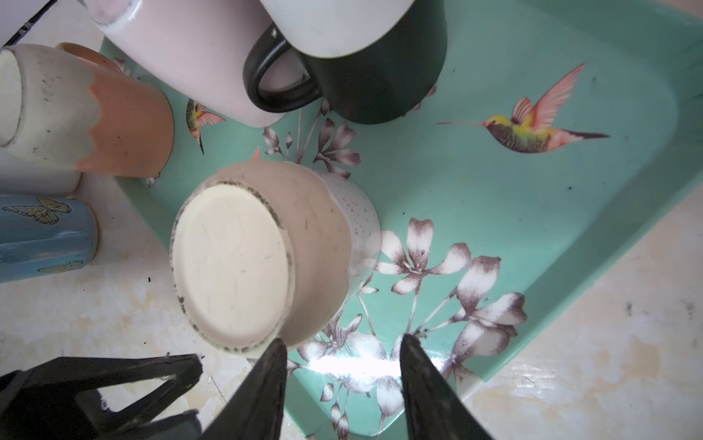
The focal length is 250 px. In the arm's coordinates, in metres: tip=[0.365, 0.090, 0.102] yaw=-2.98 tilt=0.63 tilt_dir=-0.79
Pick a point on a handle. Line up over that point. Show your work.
Handle: at (282, 101)
Spot straight below the gripper: (386, 289)
Offset right in the picture: about -0.061 m
Offset up in the picture: about 0.121 m
Picture right, in the arm's axes = (cos(yaw), sin(yaw)) = (cos(-2.98), sin(-2.98)) = (-0.987, -0.161)
Picture up, in the arm's axes = (-sin(yaw), cos(yaw)) = (0.161, -0.987)
Move = offset right * picture right + offset up * picture up = -0.061 * (-0.987, -0.161) + 0.121 * (0.161, -0.987) = (0.080, -0.110) m
Goal = tip + move = (0.365, 0.090) + (0.080, -0.110) = (0.445, -0.020) m
Length of the move = sqrt(0.080^2 + (-0.110)^2) = 0.136 m
Lined up before moving (within 0.02 m)? 0.136 >= 0.02, so no
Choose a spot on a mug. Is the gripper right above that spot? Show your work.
Mug: at (372, 48)
Spot straight below the gripper: (386, 289)
Offset right in the picture: about 0.012 m, after correcting for the viewing angle (in raw pixels, the point is left of the landing spot)
Offset up in the picture: about 0.113 m
Picture right, in the arm's axes = (cos(yaw), sin(yaw)) = (cos(-2.98), sin(-2.98)) = (-0.987, -0.161)
Picture up, in the arm's axes = (-sin(yaw), cos(yaw)) = (0.161, -0.987)
Move = offset right * picture right + offset up * picture up = 0.012 * (-0.987, -0.161) + 0.113 * (0.161, -0.987) = (0.006, -0.113) m
Goal = tip + move = (0.365, 0.090) + (0.006, -0.113) = (0.371, -0.023) m
Length of the move = sqrt(0.006^2 + (-0.113)^2) = 0.113 m
Lined up (within 0.02 m)? 0.113 >= 0.02, so no
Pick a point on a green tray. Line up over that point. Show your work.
Green tray: at (557, 209)
Spot straight below the gripper: (386, 289)
Offset right in the picture: about 0.097 m
Offset up in the picture: about 0.051 m
Picture right, in the arm's axes = (cos(yaw), sin(yaw)) = (cos(-2.98), sin(-2.98)) = (-0.987, -0.161)
Picture up, in the arm's axes = (-sin(yaw), cos(yaw)) = (0.161, -0.987)
Move = offset right * picture right + offset up * picture up = 0.097 * (-0.987, -0.161) + 0.051 * (0.161, -0.987) = (-0.088, -0.066) m
Goal = tip + move = (0.365, 0.090) + (-0.088, -0.066) = (0.277, 0.024) m
Length of the move = sqrt((-0.088)^2 + (-0.066)^2) = 0.110 m
Lined up before moving (within 0.02 m)? 0.110 >= 0.02, so no
